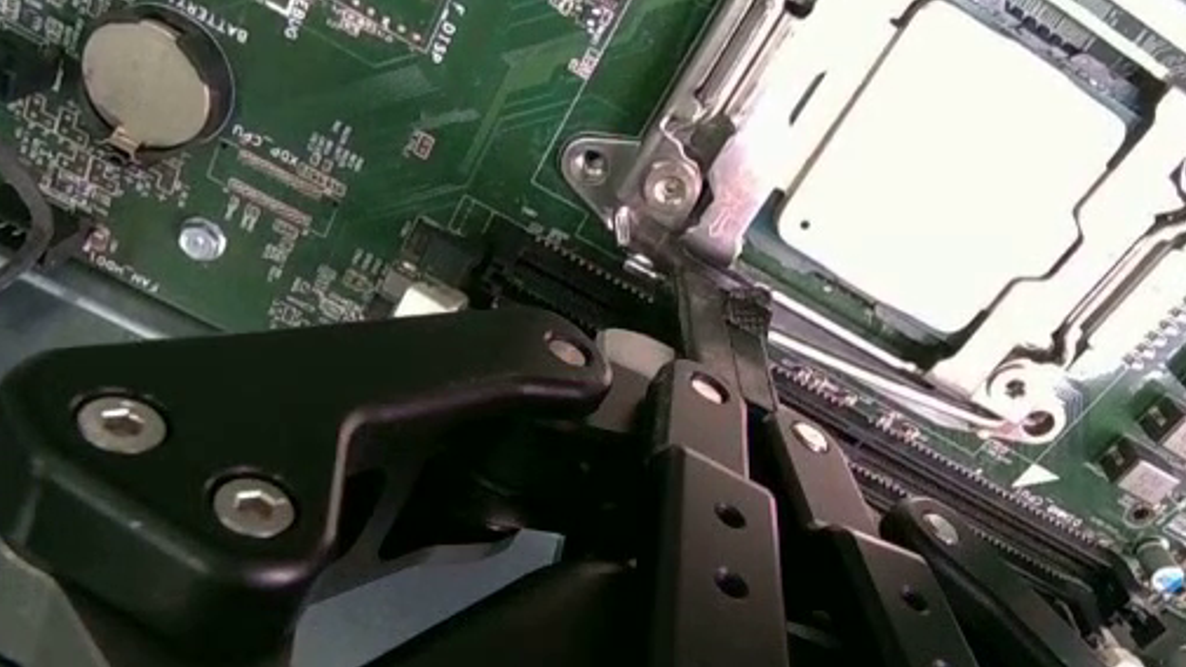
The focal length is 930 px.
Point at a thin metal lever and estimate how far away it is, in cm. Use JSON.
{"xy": [865, 362], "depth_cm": 16.6}
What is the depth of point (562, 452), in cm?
10.8
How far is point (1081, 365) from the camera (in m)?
0.164
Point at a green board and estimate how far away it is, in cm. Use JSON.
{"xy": [452, 83], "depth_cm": 14.6}
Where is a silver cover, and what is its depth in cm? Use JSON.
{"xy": [1166, 174], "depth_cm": 14.2}
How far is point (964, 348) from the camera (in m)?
0.156
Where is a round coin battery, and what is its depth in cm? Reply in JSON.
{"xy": [156, 78], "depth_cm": 14.2}
